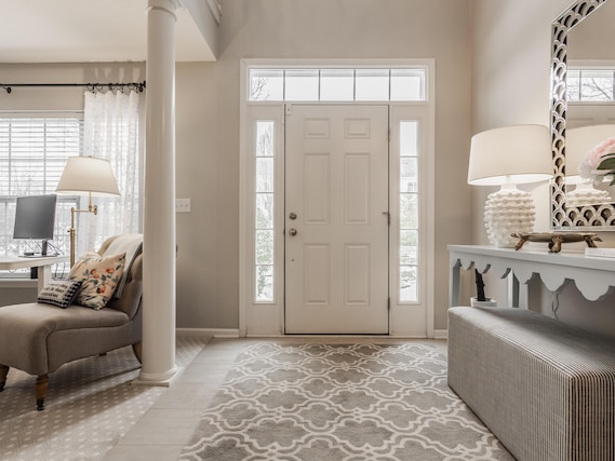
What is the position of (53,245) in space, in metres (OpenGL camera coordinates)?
(-2.28, -0.14, -3.31)

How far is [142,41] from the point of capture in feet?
9.63

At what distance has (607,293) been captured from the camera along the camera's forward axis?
3.64ft

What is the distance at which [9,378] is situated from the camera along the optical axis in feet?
7.48

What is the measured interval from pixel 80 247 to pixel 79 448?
213 cm

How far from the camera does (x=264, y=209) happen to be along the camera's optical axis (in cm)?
319

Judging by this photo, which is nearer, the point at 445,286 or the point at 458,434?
the point at 458,434

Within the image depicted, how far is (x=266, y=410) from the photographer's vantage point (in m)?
1.86

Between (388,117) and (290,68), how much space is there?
0.96 meters

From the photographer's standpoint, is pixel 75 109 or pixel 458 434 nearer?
pixel 458 434

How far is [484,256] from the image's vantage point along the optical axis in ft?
6.18

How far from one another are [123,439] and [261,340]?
149cm

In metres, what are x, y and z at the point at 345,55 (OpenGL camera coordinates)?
(0.33, 1.50, -3.14)

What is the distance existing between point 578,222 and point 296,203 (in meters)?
1.98

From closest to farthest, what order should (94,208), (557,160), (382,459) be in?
(382,459)
(557,160)
(94,208)

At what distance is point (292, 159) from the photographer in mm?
3152

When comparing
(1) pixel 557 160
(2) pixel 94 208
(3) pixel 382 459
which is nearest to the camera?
(3) pixel 382 459

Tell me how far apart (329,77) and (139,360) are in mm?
2679

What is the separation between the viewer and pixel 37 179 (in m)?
3.35

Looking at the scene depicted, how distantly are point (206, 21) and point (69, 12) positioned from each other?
92 cm

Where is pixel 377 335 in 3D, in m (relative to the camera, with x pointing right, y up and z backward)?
(0.61, -0.90, -3.15)

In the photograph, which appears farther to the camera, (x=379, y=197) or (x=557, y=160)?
(x=379, y=197)

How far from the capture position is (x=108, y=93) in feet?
10.6
